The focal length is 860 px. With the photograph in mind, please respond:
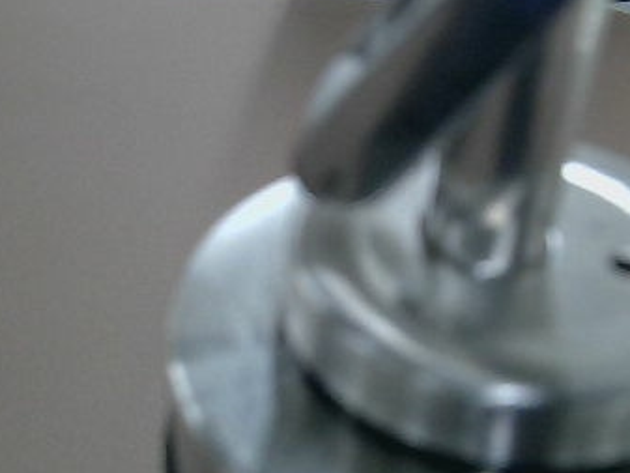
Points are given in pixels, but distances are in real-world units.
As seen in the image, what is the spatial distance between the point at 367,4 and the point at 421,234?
16.38 inches

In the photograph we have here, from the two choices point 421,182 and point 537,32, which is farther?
point 421,182

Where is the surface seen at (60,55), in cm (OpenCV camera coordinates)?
(-13.5, -9.6, 46.8)

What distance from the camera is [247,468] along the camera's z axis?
0.469 ft

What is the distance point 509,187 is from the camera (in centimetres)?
14.6

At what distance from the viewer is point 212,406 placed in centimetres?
15.1

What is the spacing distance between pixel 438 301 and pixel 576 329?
2.3 centimetres

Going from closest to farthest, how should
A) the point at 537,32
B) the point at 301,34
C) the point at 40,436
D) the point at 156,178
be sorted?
the point at 537,32 < the point at 40,436 < the point at 156,178 < the point at 301,34

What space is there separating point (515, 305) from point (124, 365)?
174 millimetres

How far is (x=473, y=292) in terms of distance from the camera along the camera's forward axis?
0.149 metres

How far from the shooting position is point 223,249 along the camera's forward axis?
180 millimetres

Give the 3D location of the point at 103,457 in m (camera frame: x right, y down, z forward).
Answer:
(-0.064, 0.066, 0.256)

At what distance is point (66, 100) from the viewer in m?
0.429

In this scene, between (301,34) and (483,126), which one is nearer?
(483,126)

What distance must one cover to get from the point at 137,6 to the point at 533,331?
1.428 feet

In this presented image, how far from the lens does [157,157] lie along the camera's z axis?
1.284 ft

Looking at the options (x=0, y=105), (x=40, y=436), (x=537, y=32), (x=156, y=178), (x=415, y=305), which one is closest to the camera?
(x=537, y=32)

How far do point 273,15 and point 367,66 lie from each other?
1.333 ft

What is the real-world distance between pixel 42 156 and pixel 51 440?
0.545ft

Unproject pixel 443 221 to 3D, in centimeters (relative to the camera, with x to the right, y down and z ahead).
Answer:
(2.2, -0.3, 15.1)

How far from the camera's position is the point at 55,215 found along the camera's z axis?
1.157 ft

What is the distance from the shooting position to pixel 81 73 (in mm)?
452

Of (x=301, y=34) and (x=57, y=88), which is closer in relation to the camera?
(x=57, y=88)
